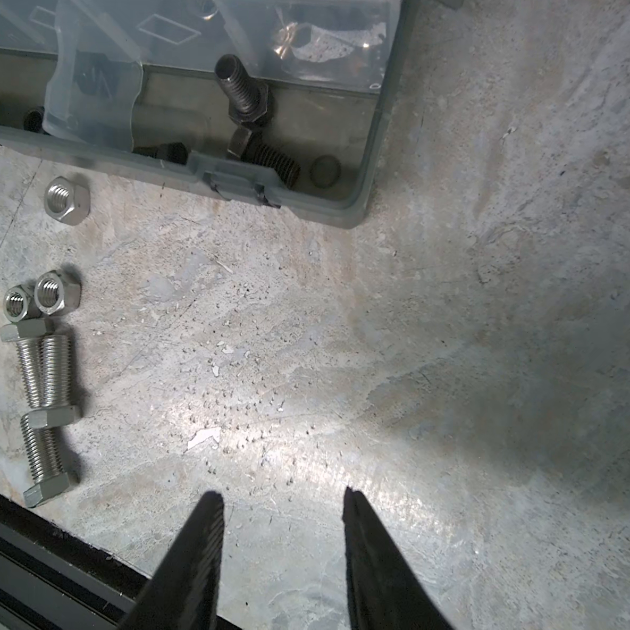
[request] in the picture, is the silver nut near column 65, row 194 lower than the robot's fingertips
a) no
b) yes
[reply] a)
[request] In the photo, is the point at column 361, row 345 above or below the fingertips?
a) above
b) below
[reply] a)
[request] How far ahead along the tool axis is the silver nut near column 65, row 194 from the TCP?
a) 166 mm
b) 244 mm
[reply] a)
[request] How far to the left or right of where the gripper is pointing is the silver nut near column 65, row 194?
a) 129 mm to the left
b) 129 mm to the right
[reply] a)
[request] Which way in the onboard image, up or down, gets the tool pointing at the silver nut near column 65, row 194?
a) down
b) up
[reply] b)
